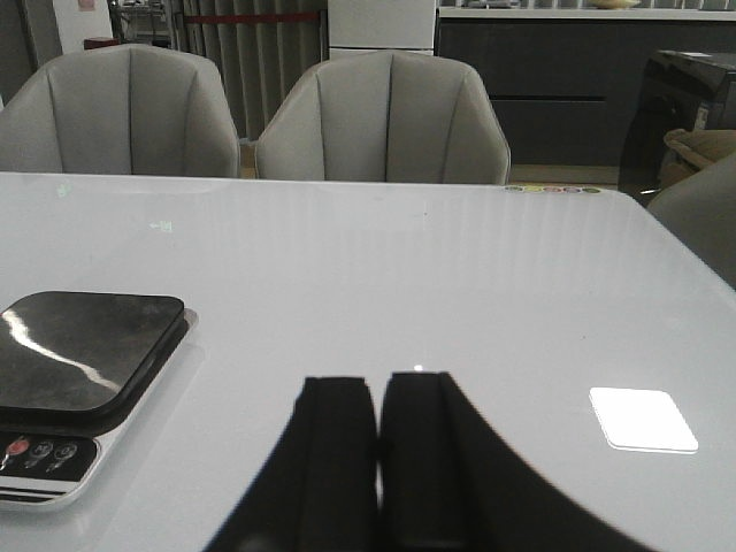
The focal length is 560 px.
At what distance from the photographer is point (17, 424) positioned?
341 mm

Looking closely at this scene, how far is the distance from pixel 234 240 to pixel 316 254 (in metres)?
0.108

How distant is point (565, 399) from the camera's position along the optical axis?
1.353 ft

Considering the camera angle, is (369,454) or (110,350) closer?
(369,454)

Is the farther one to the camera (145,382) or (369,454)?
(145,382)

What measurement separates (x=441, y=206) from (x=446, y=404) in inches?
27.30

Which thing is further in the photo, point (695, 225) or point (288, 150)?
point (288, 150)

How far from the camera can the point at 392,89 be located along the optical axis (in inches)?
45.29

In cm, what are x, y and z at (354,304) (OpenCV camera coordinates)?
(-0.9, 3.9, 53.5)

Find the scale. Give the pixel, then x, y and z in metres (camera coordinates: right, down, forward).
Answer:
(82, 344), at (-0.198, 0.057, 0.400)

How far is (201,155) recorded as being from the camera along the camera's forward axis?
1.118 m

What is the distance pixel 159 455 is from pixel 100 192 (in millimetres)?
585

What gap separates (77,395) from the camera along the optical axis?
350 mm

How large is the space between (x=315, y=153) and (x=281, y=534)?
3.619ft

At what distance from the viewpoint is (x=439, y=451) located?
92 millimetres

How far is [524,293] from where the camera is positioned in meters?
0.558

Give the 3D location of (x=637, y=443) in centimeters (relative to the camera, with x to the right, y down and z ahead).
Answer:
(17.8, 11.8, 37.3)

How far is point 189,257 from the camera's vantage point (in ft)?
2.068
